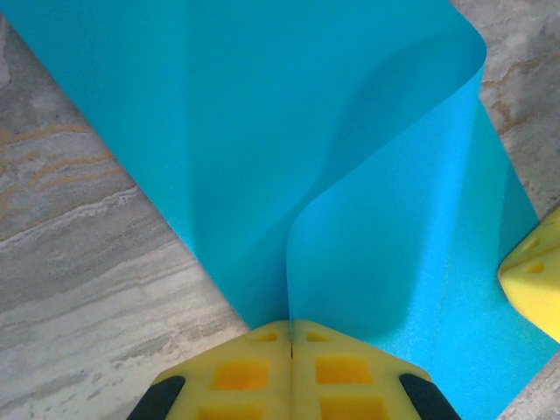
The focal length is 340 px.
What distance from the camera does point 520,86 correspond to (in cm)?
11.2

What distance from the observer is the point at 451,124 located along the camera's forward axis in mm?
102

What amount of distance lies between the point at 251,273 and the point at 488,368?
0.089 metres

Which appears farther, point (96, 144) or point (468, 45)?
point (468, 45)

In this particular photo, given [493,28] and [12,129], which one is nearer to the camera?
[12,129]

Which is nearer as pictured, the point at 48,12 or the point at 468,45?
the point at 48,12

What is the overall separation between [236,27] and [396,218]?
6.7 centimetres

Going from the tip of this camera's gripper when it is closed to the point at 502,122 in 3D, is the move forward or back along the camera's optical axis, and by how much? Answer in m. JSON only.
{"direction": "forward", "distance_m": 0.018}

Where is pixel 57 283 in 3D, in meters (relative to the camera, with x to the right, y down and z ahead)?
(-0.053, 0.017, 0.079)

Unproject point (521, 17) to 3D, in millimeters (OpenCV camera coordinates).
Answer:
(77, -63, 110)

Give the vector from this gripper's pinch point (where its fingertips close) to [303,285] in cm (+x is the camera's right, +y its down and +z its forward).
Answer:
(0.4, -1.5, 0.1)

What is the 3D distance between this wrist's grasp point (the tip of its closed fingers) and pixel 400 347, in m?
0.035

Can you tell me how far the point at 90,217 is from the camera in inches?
3.14

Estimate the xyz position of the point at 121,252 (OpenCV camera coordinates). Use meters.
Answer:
(-0.039, 0.010, 0.082)

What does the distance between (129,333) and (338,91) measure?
0.083 meters

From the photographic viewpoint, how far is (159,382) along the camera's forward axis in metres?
0.062

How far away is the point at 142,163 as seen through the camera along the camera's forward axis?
8.1 cm

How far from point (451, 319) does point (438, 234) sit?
0.096ft

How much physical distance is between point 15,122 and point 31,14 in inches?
0.93

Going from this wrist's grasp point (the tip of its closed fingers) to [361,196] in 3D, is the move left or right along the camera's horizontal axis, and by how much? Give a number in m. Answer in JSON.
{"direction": "right", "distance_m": 0.020}

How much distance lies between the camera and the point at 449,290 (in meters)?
0.108

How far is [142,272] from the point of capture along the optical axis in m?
0.084

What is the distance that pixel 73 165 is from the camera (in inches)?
3.07

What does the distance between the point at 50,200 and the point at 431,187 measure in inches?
3.93

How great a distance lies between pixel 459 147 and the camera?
104 mm
